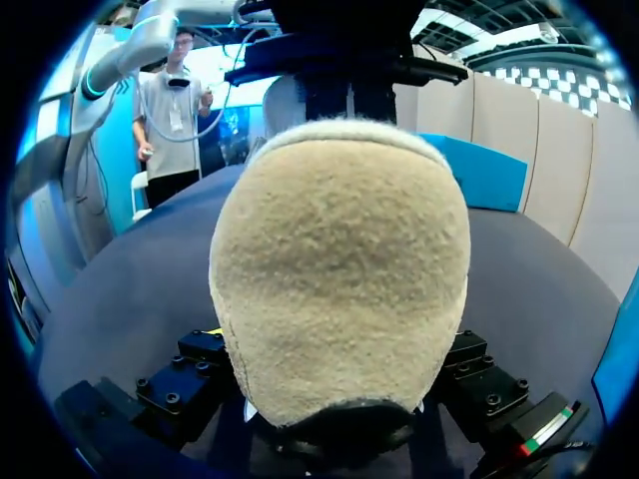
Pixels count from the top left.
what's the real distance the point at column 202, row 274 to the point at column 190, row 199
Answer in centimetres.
~34.1 centimetres

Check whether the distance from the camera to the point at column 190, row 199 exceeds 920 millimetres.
no

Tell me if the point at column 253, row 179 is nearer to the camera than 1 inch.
no

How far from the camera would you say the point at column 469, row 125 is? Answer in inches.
~62.5 inches

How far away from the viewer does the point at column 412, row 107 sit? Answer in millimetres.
~1423 millimetres

